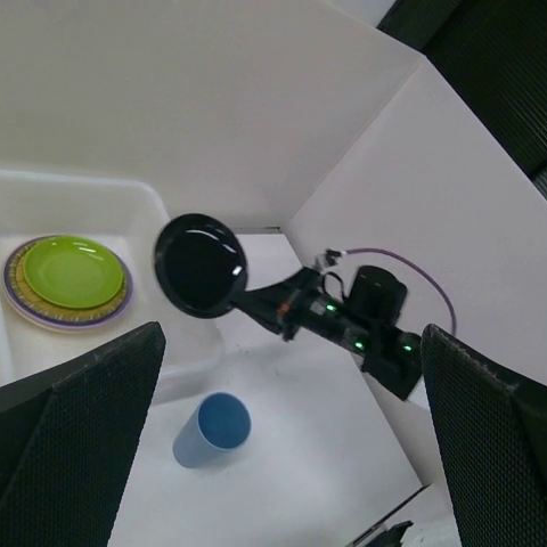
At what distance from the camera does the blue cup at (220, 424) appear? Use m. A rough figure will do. 0.70 meters, roughly.
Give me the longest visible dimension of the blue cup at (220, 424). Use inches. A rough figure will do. Probably 5 inches.
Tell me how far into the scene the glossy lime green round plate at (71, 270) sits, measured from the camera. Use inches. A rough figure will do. The camera is 30 inches from the glossy lime green round plate at (71, 270).
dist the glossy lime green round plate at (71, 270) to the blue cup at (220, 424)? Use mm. About 365 millimeters, straight-line.
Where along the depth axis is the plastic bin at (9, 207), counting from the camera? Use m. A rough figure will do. About 0.72 meters from the camera.
